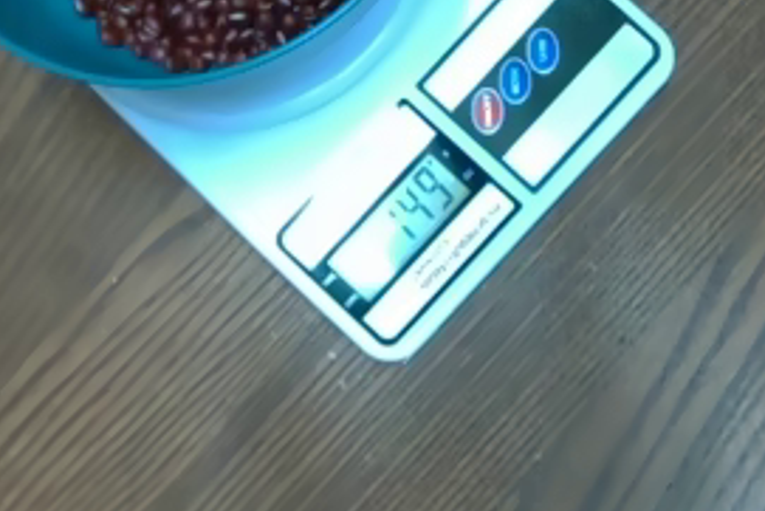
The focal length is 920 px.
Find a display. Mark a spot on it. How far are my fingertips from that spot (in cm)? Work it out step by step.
Where the fingertips would meet: pixel (356, 502), depth ≈ 9.5 cm
Display: pixel (427, 199), depth ≈ 32.1 cm
Forward = object depth - fingertip depth = 32.1 - 9.5 = 22.6 cm
Right of the fingertips ≈ 2.2 cm
Down from the fingertips ≈ -2.6 cm
Distance = sqrt(forward^2 + right^2 + down^2) = sqrt(22.6^2 + 2.2^2 + (-2.6)^2) = 22.9 cm
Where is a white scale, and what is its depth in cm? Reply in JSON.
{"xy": [382, 156], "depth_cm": 32.1}
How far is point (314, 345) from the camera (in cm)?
33.5
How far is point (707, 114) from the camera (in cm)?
32.8
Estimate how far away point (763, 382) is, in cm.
31.3
